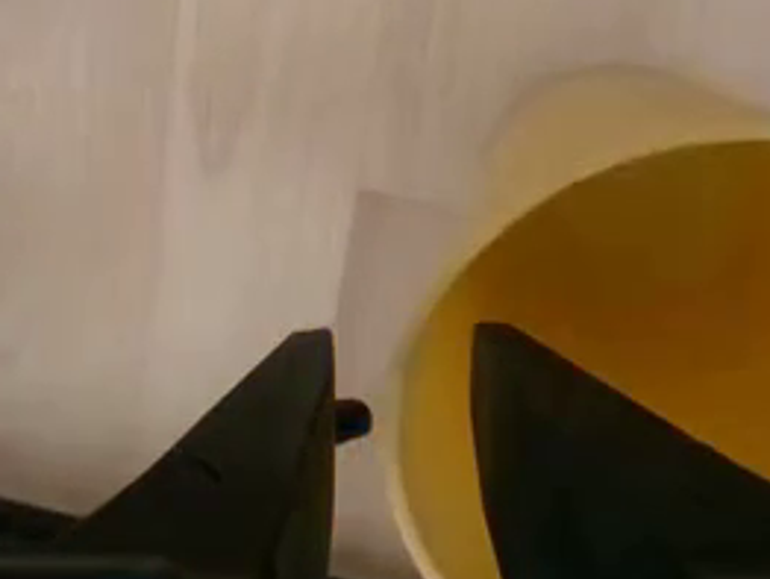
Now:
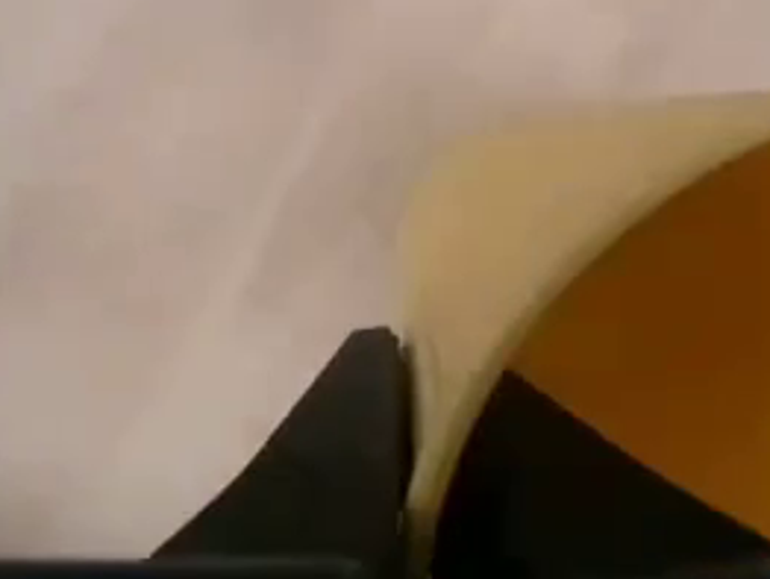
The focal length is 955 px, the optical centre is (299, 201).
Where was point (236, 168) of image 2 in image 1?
[142, 63]
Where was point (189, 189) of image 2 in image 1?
[112, 98]
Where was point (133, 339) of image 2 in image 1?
[127, 241]
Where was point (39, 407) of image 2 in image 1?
[80, 328]
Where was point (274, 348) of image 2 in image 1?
[243, 199]
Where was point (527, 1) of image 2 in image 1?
out of view
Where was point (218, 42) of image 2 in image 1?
out of view
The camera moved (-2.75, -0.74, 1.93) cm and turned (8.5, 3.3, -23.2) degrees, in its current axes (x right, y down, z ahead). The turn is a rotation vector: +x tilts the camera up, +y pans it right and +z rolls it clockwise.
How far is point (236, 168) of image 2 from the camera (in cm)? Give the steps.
Same point in image 1: (142, 63)
Lens distortion: small
Without the rotation = (142, 63) rotated by (-8.5, -3.3, 23.2) degrees = (128, 140)
Parallax in x = 128 - 236 = -108 px
Pixels from centre = 128 - 299 = -171 px
Depth = (focal length * move right - pixels from centre * move ahead) / parallax = (955 * (-2.75) - (-171) * 1.93) / (-108) = (-2626.25 - (-330.03)) / (-108) = -2296.22 / (-108) = 21.3 cm
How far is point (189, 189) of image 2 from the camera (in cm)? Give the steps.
Same point in image 1: (112, 98)
Lens distortion: small
Without the rotation = (112, 98) rotated by (-8.5, -3.3, 23.2) degrees = (86, 160)
Parallax in x = 86 - 189 = -103 px
Pixels from centre = 86 - 299 = -213 px
Depth = (focal length * move right - pixels from centre * move ahead) / parallax = (955 * (-2.75) - (-213) * 1.93) / (-103) = (-2626.25 - (-411.09)) / (-103) = -2215.16 / (-103) = 21.5 cm
